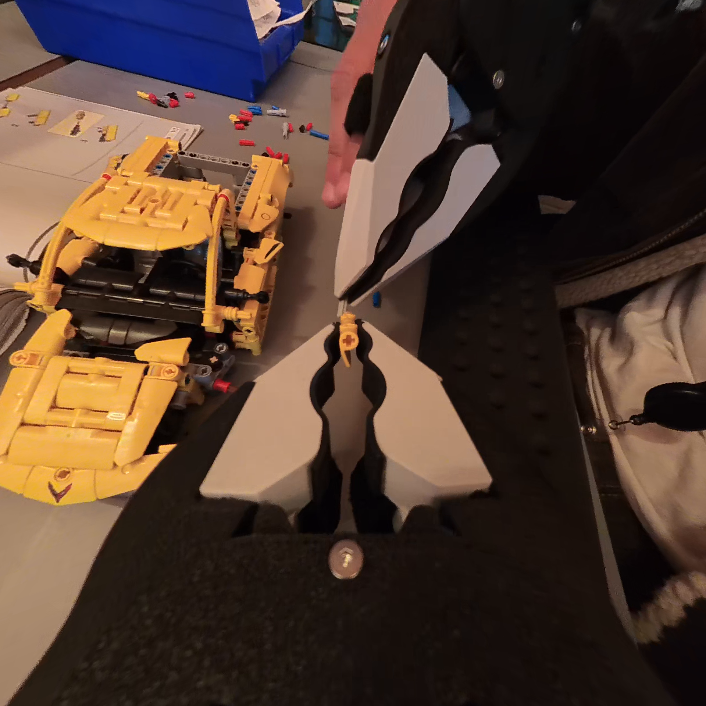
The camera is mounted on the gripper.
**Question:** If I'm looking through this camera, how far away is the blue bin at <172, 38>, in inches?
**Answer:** It's about 13.3 inches away.

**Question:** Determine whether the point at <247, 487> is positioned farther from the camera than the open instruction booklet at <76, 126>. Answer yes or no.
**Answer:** no

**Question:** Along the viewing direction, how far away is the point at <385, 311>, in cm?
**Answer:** Somewhere near 23.6 centimetres.

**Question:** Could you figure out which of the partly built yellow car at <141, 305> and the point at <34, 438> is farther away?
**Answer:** That's the partly built yellow car at <141, 305>.

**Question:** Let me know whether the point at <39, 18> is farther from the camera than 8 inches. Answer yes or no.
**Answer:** yes

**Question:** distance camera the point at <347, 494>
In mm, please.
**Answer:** Roughly 163 millimetres.

